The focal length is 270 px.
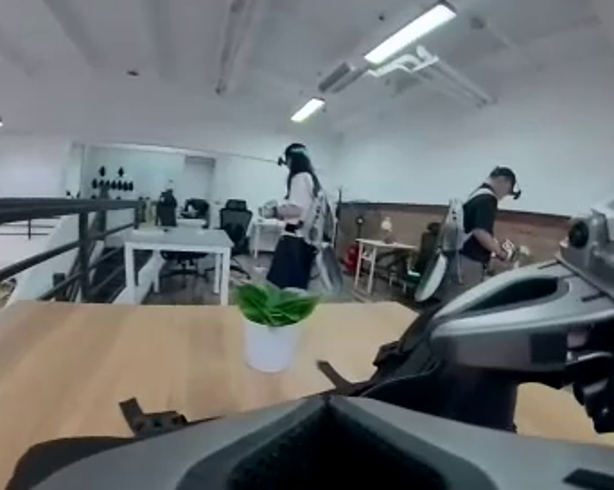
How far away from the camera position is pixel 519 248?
2455 mm

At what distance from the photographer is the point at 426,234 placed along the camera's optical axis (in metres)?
3.611

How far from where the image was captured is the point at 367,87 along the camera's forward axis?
3.771 meters

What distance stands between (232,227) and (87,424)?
11.532ft

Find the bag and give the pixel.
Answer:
(67, 462)

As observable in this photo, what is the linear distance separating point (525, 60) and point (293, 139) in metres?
4.596

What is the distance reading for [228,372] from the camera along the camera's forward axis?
0.426 meters

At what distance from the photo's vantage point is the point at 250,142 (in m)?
5.670

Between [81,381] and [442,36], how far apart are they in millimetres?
3803

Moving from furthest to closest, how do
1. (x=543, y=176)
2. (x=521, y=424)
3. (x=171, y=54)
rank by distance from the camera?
1. (x=171, y=54)
2. (x=543, y=176)
3. (x=521, y=424)

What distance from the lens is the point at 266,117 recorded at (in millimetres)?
5657

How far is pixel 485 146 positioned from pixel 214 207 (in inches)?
198.91

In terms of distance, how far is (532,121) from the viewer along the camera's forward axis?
2284mm

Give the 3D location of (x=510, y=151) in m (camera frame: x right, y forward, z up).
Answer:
(2.283, 2.552, 1.101)

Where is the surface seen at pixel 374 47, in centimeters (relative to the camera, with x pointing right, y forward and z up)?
(68.2, 249.0, 209.9)

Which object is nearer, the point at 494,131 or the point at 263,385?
the point at 263,385

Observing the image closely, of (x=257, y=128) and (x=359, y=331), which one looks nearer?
(x=359, y=331)

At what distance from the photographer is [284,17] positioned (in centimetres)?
288.1
